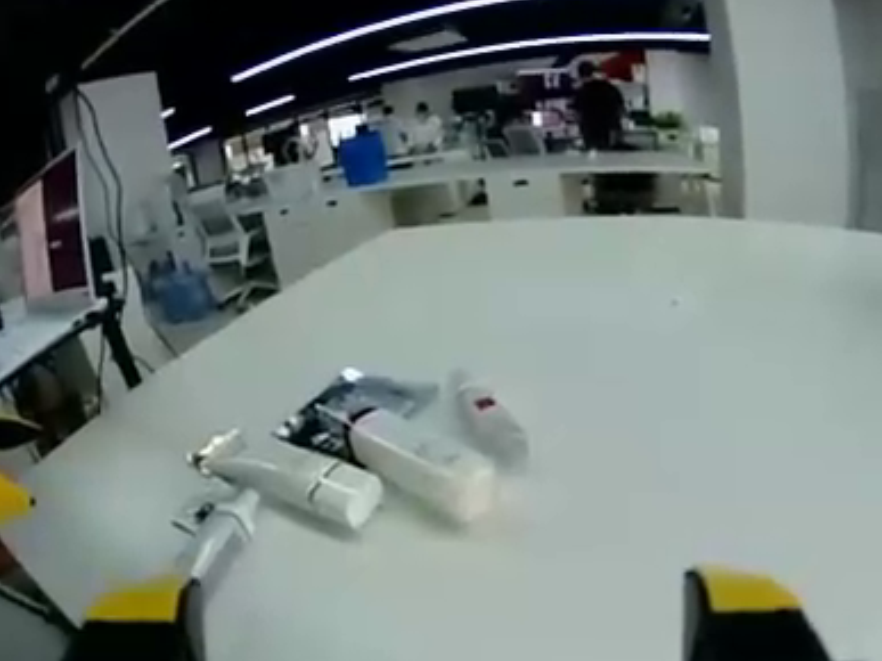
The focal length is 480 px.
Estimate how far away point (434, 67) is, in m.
5.198
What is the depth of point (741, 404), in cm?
35.6
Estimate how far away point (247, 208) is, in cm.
307.4
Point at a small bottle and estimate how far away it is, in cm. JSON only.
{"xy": [413, 459], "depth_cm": 31.7}
